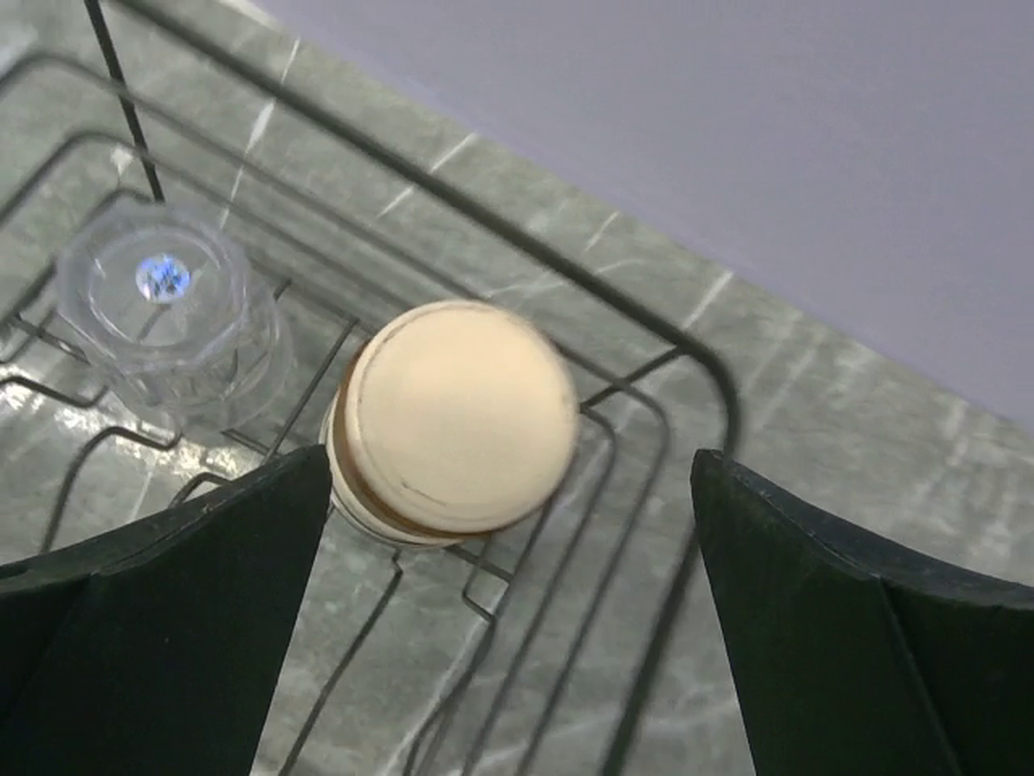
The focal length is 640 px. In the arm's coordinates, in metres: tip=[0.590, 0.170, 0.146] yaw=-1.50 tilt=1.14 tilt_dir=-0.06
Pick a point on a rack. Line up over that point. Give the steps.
Rack: at (26, 324)
Where the gripper would land: (486, 473)
Error right in the image ≈ -0.163 m
Error up in the image ≈ 0.064 m
Image right, in the arm's axes = (cos(yaw), sin(yaw)) = (cos(-1.50), sin(-1.50)) = (0.071, -0.997)
Image up, in the arm's axes = (-sin(yaw), cos(yaw)) = (0.997, 0.071)
Move = error right · image right + error up · image up = -0.163 · (0.071, -0.997) + 0.064 · (0.997, 0.071) = (0.052, 0.167) m
Target = tip + move = (0.590, 0.170) + (0.052, 0.167) = (0.642, 0.337) m
Length of the move = √(0.052² + 0.167²) = 0.175 m
Already lined up (within 0.02 m)? 0.175 ≥ 0.02, so no
